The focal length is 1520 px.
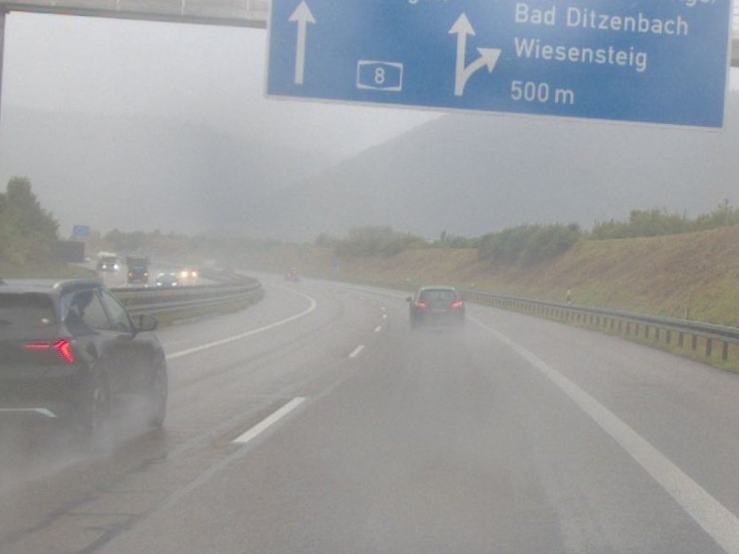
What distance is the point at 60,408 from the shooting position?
12.0 m

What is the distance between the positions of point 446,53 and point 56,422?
2525 cm

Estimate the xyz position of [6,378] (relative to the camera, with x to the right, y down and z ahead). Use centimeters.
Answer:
(-272, 74, 1180)

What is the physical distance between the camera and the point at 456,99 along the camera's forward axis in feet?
118

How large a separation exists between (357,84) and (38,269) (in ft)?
80.7

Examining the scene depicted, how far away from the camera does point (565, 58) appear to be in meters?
35.9

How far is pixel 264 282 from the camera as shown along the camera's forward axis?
36.4 metres

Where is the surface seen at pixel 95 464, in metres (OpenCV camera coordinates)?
(-2.08, 1.36, 11.85)

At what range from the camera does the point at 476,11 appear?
35.9m

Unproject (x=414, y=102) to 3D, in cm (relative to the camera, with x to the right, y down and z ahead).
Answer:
(108, -394, 3602)

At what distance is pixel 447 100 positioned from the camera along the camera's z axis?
35978 millimetres

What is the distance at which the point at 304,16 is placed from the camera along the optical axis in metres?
36.1

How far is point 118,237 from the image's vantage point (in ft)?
118

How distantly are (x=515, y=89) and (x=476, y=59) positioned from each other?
3.67ft

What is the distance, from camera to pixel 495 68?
35962mm

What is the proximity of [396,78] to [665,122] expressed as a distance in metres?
6.47
